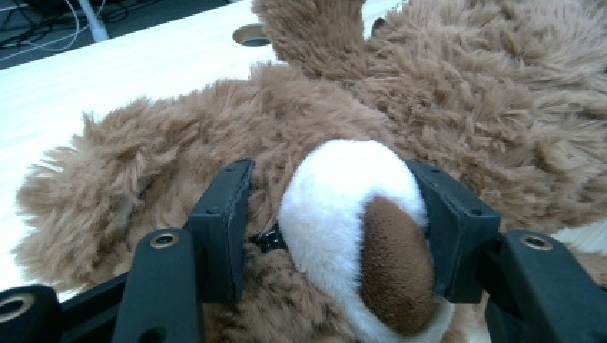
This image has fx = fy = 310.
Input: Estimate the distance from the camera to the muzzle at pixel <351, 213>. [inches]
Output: 3.2
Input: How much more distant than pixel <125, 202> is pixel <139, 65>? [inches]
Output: 7.5
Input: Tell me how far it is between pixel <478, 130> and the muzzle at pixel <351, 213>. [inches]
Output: 2.8
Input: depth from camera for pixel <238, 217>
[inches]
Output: 3.2
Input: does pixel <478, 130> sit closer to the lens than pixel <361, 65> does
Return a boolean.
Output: true
